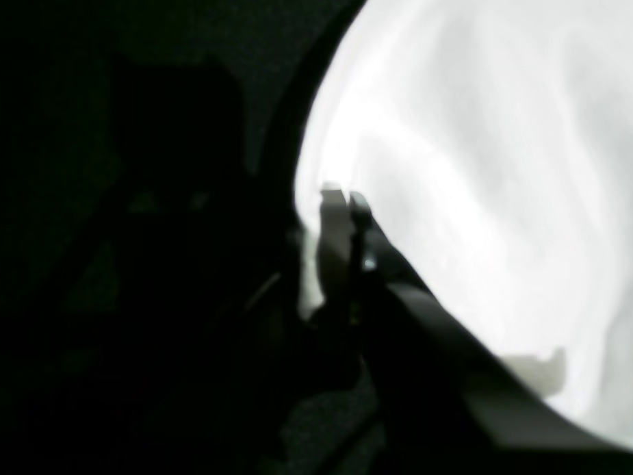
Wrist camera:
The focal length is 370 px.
<question>Estimate how far from the lens the dark table at pixel [46, 265] is. In m, please. No need to be exact.</question>
<answer>0.12 metres</answer>
<question>Estimate how far from the lens the surface at [441, 113] is. In m, please. No need to be exact.</question>
<answer>0.12 metres</answer>
<question>Estimate how far from the lens the surface at [263, 46] is. In m, please. No need to be exact.</question>
<answer>0.12 metres</answer>
<question>Estimate how far from the lens the surface at [309, 104] is. In m, please. No need to be exact.</question>
<answer>0.12 metres</answer>
<question>Estimate how far from the lens the surface at [46, 107] is. In m, please. No need to be exact.</question>
<answer>0.12 metres</answer>
<question>Estimate how far from the lens the surface at [295, 159] is. In m, please. No need to be exact.</question>
<answer>0.12 metres</answer>
<question>In this picture, how far from the camera is the surface at [107, 308] (m)? No need to be exact.</question>
<answer>0.12 metres</answer>
<question>What's the z-distance of the surface at [80, 172] from the camera (m)? No need to be exact.</question>
<answer>0.12 metres</answer>
